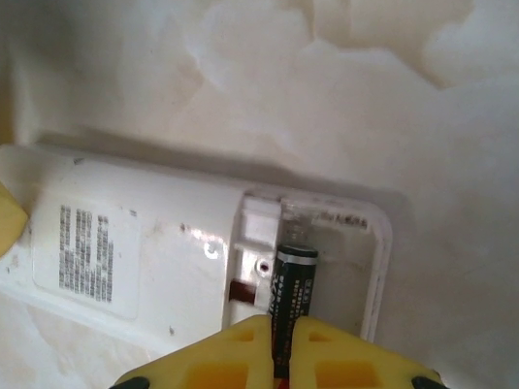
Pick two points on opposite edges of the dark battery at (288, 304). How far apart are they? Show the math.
Physical span ≈ 3.4 cm
Edge pixels: (276, 377), (298, 244)
Span in the image = √((298 − 276)² + (377 − 244)²) = 135 px
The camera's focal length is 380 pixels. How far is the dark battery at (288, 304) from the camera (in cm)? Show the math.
Depth = focal length × physical span / span in the image = 380 × 3.4 / 135 = 9.6 cm
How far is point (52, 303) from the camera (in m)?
0.12
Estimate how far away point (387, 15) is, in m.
0.09
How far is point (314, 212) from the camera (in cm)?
9.8
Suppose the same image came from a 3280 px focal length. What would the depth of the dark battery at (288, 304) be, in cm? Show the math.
Depth = focal length × physical span / span in the image = 3280 × 3.4 / 135 = 82.6 cm
